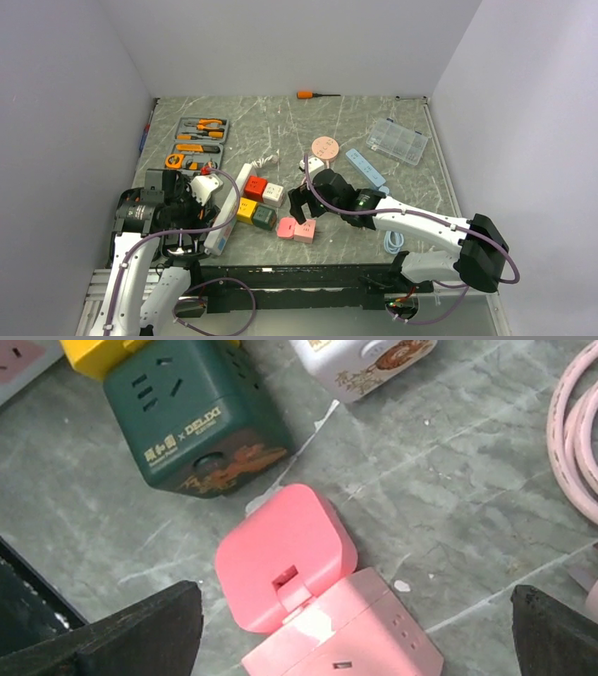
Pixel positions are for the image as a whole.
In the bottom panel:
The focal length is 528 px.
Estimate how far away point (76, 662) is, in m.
0.088
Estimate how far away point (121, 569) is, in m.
0.295
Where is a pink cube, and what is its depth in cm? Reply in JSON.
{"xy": [343, 670], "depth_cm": 20.9}
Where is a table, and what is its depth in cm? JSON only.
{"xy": [506, 494], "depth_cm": 25.4}
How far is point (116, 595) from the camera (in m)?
0.296
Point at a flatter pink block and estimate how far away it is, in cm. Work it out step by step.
Pixel: (285, 557)
Edge pixels: (226, 599), (337, 515)
Apparent size = √((337 - 226)² + (599 - 515)²) = 139 px
Actual size ≈ 6.8 cm
Depth = focal length · actual size / apparent size = 528 · 6.8 / 139 = 25.8 cm
